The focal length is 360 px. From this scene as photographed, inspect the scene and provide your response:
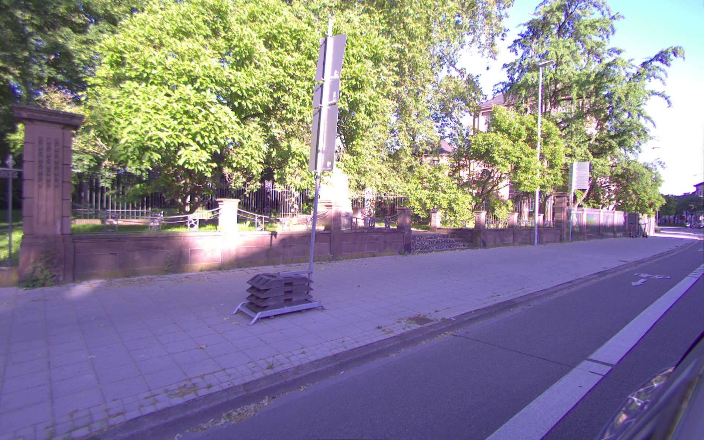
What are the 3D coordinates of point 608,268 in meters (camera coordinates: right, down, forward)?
(7.53, 1.45, 10.51)

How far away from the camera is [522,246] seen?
15.6m

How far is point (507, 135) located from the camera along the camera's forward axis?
18.0m

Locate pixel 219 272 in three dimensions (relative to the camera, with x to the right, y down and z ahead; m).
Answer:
(-2.59, 1.11, 7.38)

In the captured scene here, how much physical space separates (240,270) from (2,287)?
368 centimetres

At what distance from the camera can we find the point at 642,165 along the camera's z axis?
29.2 metres

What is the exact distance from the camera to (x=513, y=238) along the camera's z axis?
1678 centimetres

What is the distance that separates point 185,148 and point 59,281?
2.92m

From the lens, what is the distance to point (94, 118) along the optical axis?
18.9ft

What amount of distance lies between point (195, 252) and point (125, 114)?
2838mm

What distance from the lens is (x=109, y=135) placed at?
239 inches

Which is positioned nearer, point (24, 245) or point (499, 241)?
point (24, 245)

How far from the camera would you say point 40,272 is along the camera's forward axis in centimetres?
576

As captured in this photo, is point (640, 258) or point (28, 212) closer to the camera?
point (28, 212)

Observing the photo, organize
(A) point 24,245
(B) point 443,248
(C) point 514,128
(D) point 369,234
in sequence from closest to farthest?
1. (A) point 24,245
2. (D) point 369,234
3. (B) point 443,248
4. (C) point 514,128

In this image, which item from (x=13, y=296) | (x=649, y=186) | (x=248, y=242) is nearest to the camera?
(x=13, y=296)

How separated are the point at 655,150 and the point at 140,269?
4590 cm

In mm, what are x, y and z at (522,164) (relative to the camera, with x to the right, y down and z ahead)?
(8226, -2325, 17097)

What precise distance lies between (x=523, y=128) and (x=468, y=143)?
2.67m

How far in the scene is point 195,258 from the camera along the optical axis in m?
7.48

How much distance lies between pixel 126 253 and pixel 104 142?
1.92 m

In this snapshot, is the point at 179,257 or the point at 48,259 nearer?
the point at 48,259

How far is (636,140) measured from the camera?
2895 centimetres
